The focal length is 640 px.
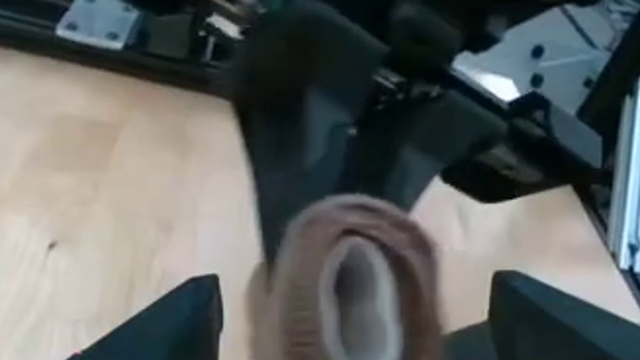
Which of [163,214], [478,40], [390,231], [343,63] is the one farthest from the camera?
[163,214]

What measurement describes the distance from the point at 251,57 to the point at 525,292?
11.1cm

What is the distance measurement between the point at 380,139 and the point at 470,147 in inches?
1.09

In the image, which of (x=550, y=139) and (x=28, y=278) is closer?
(x=550, y=139)

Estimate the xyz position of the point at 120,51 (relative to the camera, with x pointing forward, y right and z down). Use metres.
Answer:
(0.475, -0.152, -0.097)

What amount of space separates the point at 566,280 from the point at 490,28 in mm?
304

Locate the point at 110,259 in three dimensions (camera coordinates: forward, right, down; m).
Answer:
(0.341, -0.114, 0.043)

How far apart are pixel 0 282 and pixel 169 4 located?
19.0 centimetres

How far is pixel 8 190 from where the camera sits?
35.7 centimetres

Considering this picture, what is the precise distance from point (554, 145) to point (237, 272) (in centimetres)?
20.5

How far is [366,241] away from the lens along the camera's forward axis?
11.3 cm

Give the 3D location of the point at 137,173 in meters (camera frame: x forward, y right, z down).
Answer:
(0.402, -0.117, -0.004)

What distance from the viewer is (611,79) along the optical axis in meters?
0.523

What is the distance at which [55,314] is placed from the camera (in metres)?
0.303

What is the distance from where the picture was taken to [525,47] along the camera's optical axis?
305.9 cm

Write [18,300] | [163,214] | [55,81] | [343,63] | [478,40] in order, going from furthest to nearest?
[55,81]
[163,214]
[18,300]
[478,40]
[343,63]

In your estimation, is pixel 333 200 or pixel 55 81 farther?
pixel 55 81

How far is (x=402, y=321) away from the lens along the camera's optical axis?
11.1cm

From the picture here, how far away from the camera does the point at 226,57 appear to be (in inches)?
19.88

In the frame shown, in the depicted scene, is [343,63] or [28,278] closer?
[343,63]

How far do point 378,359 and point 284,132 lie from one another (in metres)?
0.087

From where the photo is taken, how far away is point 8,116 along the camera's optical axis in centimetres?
40.9

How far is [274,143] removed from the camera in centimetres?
18.4
